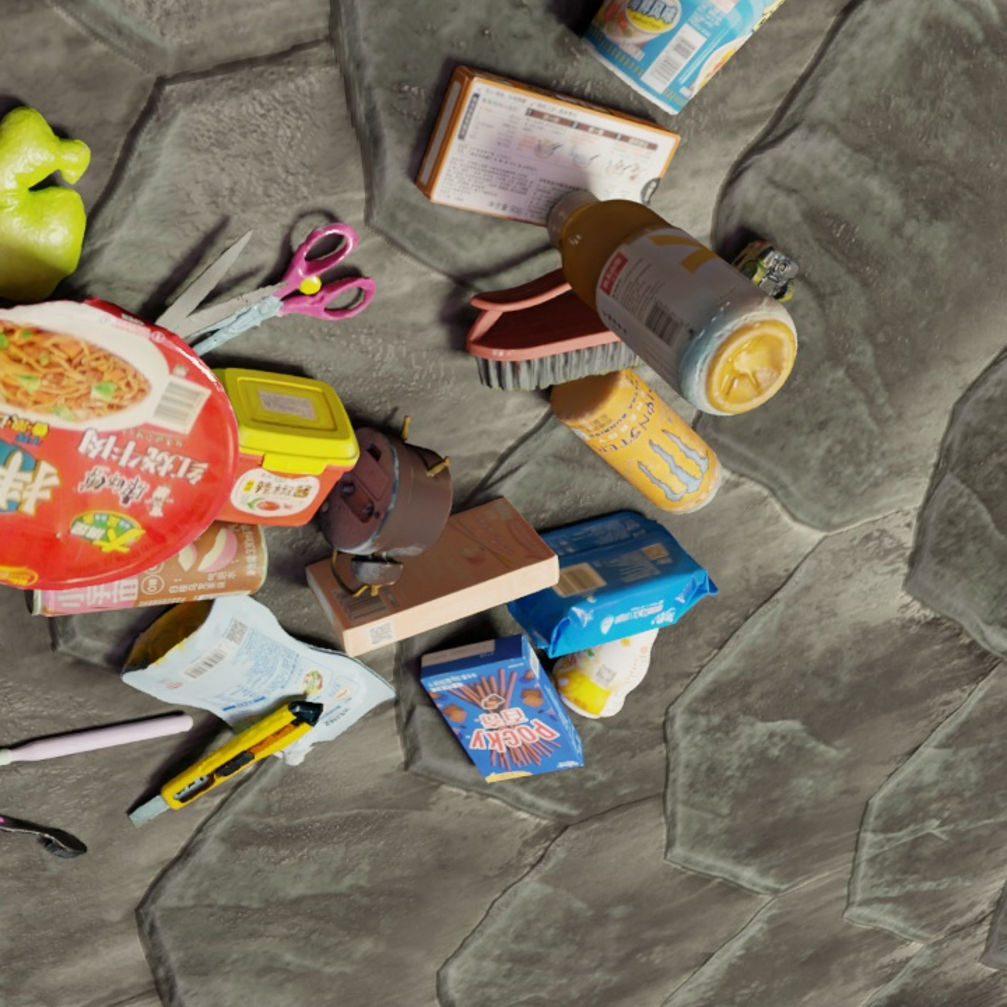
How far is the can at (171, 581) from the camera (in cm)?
81.0
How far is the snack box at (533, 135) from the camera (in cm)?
77.4
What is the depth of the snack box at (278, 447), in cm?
78.9
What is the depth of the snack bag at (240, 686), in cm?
92.1
